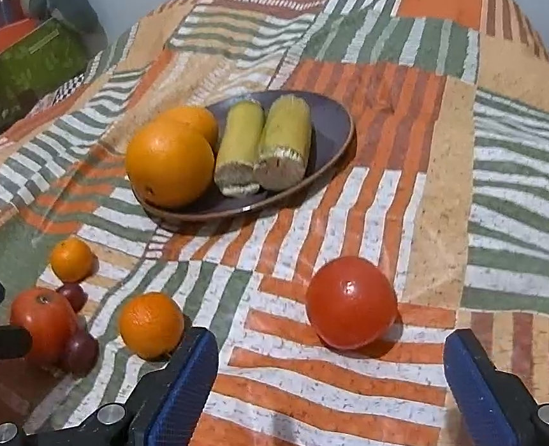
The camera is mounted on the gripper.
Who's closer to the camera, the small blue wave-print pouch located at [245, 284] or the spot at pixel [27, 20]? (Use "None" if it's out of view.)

None

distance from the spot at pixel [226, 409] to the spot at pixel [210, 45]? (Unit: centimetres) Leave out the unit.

46.1

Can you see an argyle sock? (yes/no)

No

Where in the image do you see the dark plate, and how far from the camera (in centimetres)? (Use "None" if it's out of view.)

[328, 161], 27.6 cm

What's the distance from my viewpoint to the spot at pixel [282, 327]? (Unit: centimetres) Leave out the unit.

21.3

